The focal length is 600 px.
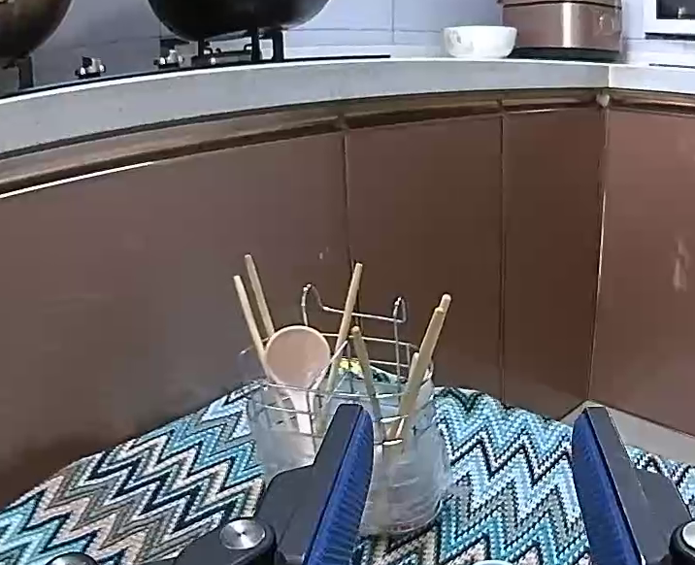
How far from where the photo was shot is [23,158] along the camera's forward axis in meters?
0.469

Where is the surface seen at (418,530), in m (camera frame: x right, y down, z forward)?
(0.049, 0.190, 0.431)

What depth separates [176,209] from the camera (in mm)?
577

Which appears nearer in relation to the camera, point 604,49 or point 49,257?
point 49,257

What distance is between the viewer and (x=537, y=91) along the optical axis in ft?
2.888

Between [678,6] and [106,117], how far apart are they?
1.432 metres

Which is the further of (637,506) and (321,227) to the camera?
(321,227)

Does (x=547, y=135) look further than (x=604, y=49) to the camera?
No

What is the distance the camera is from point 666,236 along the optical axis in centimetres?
97.9

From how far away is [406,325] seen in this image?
820 mm

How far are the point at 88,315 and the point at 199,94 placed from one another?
0.235m

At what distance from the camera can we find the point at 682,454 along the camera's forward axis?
3.463 feet

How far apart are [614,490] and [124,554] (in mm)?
441

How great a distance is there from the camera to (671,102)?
2.962 feet

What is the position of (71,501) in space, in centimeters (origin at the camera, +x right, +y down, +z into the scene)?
(-26.0, 19.4, 48.0)

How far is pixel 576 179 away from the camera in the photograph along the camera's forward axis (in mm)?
1003

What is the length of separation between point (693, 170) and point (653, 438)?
1.874 feet

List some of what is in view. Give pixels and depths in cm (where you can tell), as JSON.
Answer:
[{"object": "wire utensil holder", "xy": [410, 465]}, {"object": "zigzag-patterned mat", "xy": [89, 520], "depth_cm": 45.8}]
